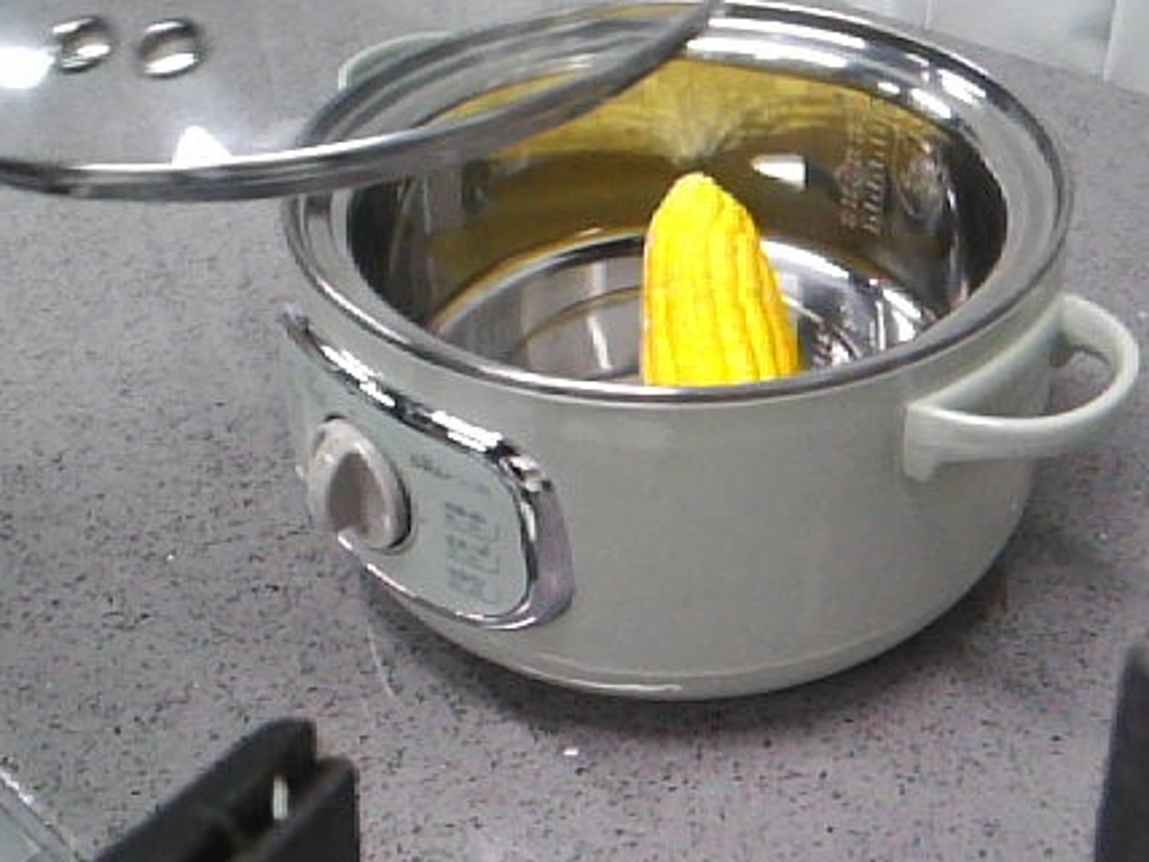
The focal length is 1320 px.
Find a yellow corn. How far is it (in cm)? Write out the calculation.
Pixel: (718, 326)
Endpoints: (645, 279), (774, 279)
Apparent span = 774 - 645 = 129 px
Real span ≈ 4.4 cm
Distance = focal length · real span / apparent span = 1320 · 4.4 / 129 = 45.0 cm
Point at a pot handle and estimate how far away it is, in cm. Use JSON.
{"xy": [946, 433], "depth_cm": 33.7}
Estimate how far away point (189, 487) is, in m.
0.499
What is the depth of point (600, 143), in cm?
49.7
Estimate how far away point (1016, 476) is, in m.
0.399
